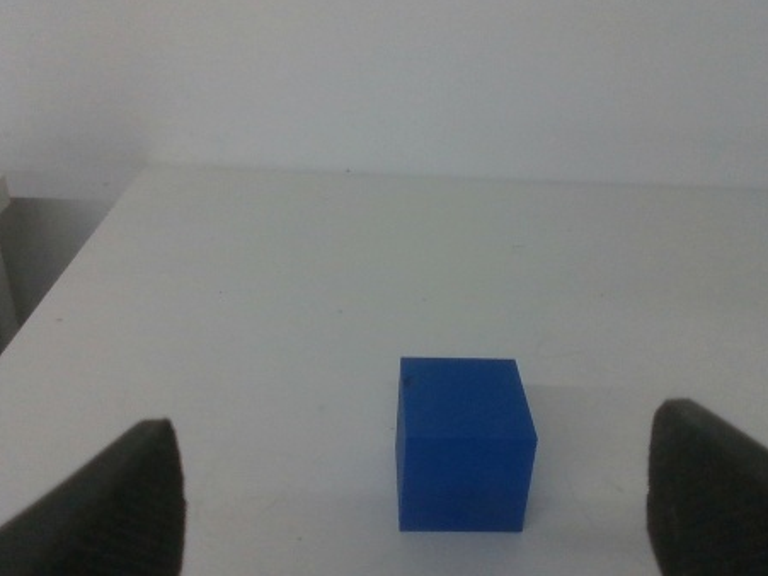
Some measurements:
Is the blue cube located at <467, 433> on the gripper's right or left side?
right

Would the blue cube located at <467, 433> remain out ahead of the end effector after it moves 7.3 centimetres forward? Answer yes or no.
Yes.

